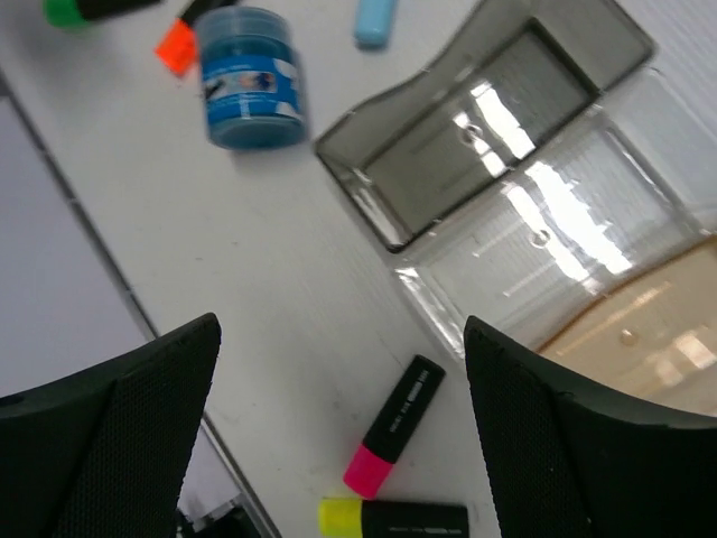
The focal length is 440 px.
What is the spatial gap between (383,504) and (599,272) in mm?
212

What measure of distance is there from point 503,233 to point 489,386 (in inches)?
7.27

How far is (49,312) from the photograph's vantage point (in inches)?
15.17

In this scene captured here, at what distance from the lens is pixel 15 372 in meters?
0.400

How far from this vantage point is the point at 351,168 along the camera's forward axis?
305mm

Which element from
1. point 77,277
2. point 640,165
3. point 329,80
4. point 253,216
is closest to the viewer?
point 640,165

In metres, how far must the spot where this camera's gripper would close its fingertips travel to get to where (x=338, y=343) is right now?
0.172

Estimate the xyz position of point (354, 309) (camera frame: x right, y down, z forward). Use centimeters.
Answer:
(-0.3, 2.4, 31.4)

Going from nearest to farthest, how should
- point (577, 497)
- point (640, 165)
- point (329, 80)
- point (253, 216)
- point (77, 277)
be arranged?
point (577, 497) < point (640, 165) < point (329, 80) < point (253, 216) < point (77, 277)

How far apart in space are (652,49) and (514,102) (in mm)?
87

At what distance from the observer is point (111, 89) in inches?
14.20

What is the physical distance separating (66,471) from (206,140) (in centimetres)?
30.9

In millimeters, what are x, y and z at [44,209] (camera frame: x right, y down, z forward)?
(-277, -59, 382)

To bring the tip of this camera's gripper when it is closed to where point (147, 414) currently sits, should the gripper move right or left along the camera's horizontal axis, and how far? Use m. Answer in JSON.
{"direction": "left", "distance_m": 0.042}

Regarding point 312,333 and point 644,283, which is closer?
point 644,283

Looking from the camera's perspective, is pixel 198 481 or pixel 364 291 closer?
pixel 364 291

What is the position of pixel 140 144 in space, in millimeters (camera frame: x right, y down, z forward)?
(-178, -107, 355)

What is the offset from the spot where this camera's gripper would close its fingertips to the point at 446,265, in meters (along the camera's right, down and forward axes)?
(0.065, -0.024, 0.146)

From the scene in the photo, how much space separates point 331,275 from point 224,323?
96 mm

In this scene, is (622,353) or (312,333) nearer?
(622,353)

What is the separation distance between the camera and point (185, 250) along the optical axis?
1.144ft

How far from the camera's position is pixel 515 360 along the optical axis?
0.340 ft

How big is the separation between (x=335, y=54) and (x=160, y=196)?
0.579 ft

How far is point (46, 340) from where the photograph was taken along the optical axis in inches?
15.26

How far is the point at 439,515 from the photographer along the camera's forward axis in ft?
0.966

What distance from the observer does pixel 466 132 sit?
289mm

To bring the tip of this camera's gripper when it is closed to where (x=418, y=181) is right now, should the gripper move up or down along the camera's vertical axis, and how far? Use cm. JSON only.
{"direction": "up", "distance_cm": 8.1}
